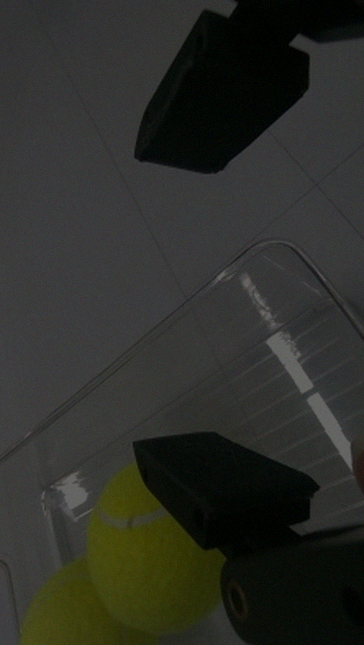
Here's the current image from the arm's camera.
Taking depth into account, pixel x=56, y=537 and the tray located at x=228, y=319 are 203 mm apart.
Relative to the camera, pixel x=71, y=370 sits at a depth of 266 mm.
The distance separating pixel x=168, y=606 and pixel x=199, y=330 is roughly 124 mm.
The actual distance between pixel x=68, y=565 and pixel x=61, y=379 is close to 123 mm.
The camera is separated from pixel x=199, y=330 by 202 mm.
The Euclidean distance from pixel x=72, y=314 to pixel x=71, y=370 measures 42 mm.
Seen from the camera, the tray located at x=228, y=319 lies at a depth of 192 mm.
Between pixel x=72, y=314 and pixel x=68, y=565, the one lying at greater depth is pixel x=72, y=314.
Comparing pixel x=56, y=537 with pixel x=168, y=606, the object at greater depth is pixel x=56, y=537.
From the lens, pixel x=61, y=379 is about 271 mm away.
